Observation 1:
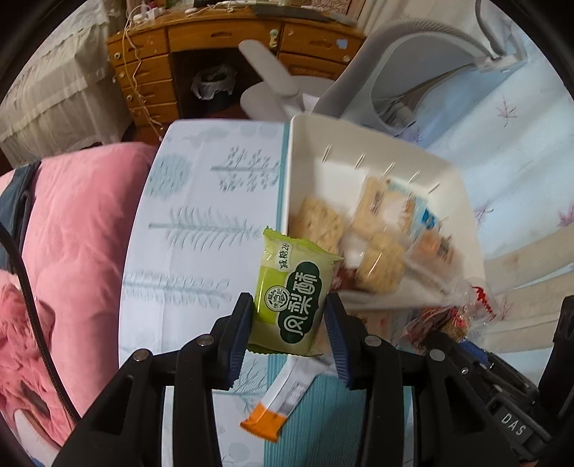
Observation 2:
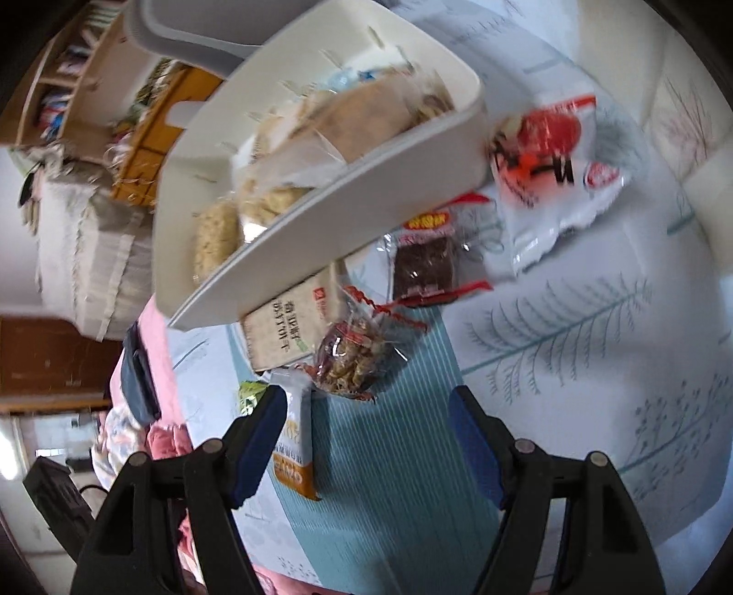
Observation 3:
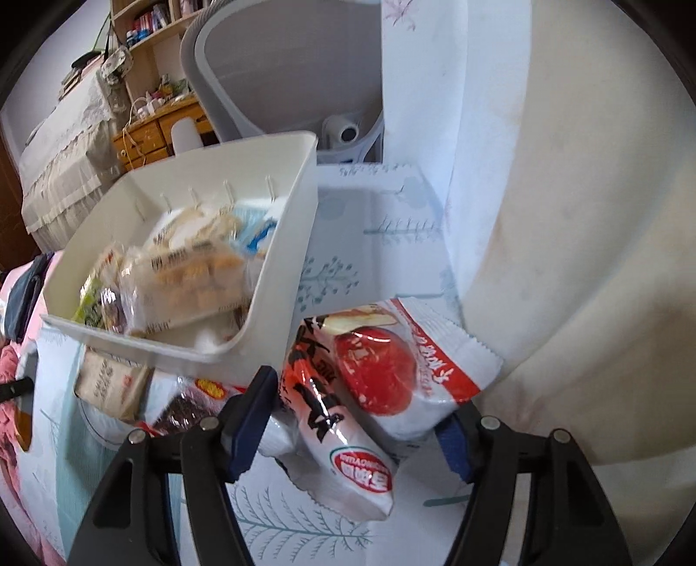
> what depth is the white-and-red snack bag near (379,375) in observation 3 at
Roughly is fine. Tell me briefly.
Around 9cm.
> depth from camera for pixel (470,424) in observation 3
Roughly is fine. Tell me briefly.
Approximately 8cm.
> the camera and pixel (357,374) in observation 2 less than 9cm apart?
no
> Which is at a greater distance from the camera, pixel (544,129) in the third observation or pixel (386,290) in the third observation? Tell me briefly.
Pixel (386,290) in the third observation is further.
